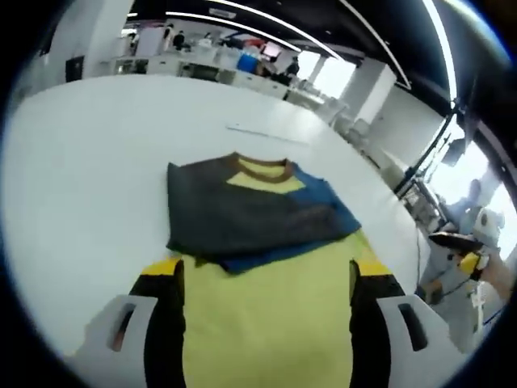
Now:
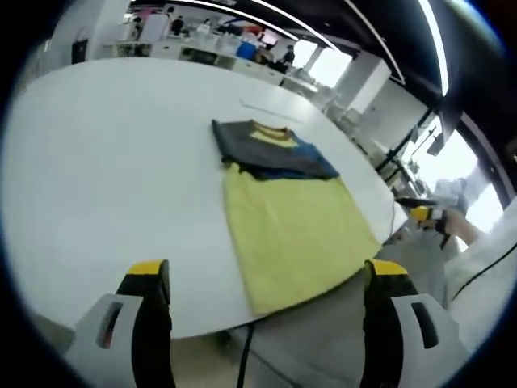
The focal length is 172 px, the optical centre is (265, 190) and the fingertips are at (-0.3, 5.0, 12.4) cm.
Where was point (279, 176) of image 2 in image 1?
[267, 260]
